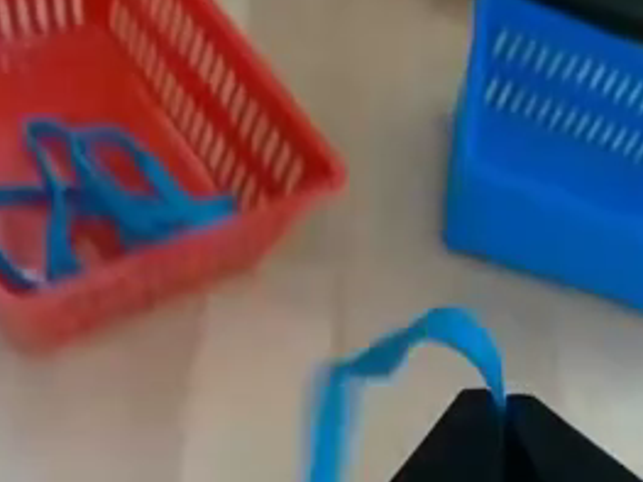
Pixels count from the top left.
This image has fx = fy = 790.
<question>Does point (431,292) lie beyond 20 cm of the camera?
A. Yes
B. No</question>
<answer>A.</answer>
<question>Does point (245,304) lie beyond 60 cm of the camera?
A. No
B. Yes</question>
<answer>A.</answer>
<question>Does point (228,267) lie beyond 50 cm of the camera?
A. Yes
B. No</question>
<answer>B.</answer>
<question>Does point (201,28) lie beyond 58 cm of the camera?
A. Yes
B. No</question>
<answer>B.</answer>
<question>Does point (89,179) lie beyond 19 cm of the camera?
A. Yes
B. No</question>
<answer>A.</answer>
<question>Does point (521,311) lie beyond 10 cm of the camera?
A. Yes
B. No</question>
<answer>A.</answer>
